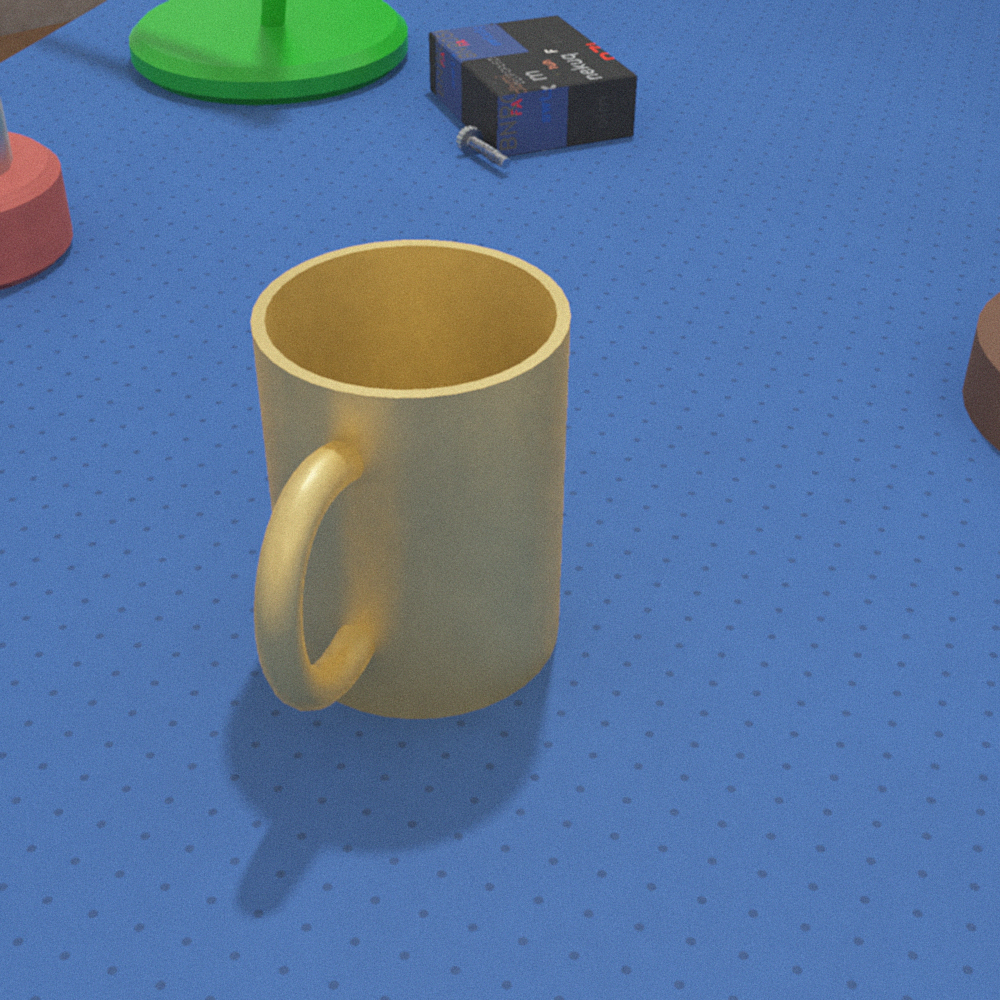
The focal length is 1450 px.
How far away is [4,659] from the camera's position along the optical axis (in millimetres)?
373

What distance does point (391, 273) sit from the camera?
0.36m

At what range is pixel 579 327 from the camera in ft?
1.68

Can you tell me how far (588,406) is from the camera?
0.47m

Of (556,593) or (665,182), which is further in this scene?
(665,182)

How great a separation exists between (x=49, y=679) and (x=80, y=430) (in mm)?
114

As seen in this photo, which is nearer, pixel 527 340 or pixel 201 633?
pixel 527 340

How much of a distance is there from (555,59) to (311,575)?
37.7 centimetres

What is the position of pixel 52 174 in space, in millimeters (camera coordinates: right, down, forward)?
(-165, -120, 534)

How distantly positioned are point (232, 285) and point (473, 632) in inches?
9.41

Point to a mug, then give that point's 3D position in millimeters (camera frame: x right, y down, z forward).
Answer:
(410, 477), at (-19, -5, 313)

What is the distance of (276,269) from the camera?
0.54 metres

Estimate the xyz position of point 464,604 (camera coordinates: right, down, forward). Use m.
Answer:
(-0.008, 0.024, 0.337)

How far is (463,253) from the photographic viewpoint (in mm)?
355

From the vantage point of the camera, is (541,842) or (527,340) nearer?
(541,842)

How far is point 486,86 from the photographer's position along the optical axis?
619 mm

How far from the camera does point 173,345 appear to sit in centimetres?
49.9

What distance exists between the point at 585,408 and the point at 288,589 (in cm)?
19.4
